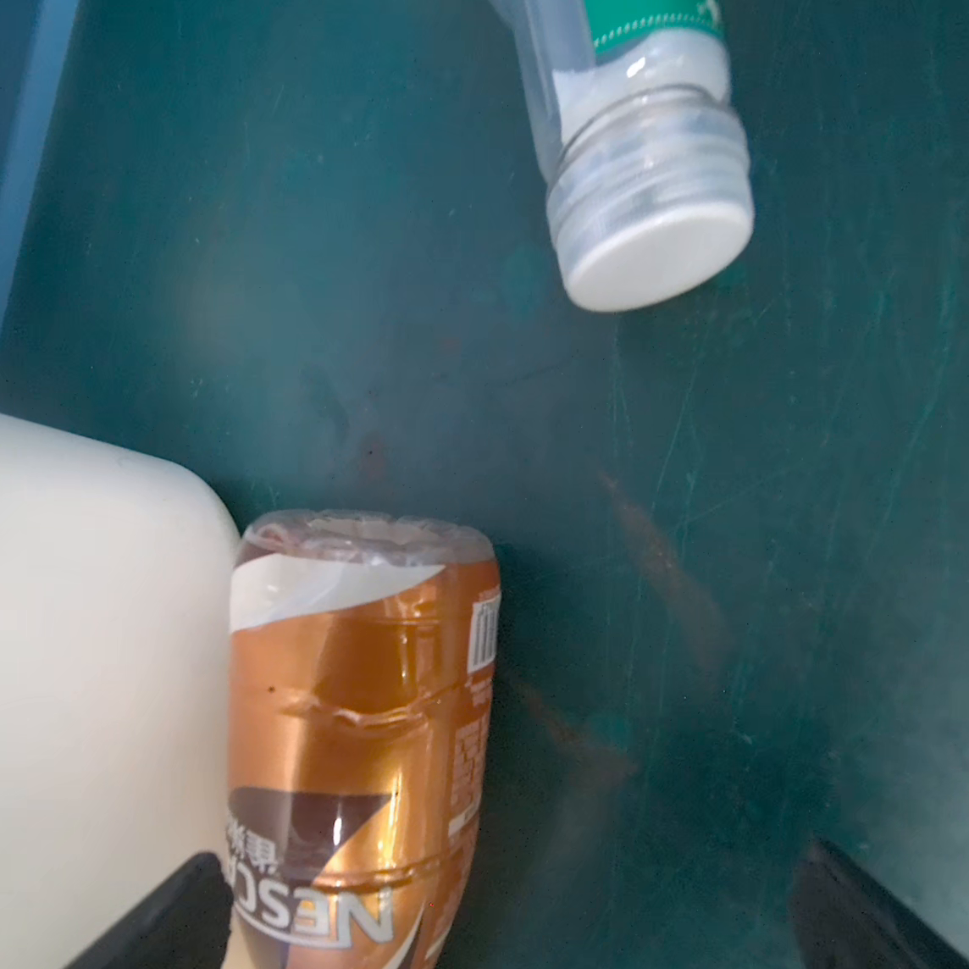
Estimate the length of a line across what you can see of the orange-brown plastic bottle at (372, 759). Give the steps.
True span ~ 5.3 cm
Edge pixels: (228, 754), (484, 763)
Apparent span = sqrt((484 - 228)**2 + (763 - 754)**2) = 256 px
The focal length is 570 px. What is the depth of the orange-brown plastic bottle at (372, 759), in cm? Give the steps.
Depth = focal length * true span / apparent span = 570 * 5.3 / 256 = 11.8 cm
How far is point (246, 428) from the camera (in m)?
0.210
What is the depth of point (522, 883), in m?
0.147
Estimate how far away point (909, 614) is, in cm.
11.2
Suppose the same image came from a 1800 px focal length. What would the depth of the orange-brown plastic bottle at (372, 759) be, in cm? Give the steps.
Depth = focal length * true span / apparent span = 1800 * 5.3 / 256 = 37.3 cm
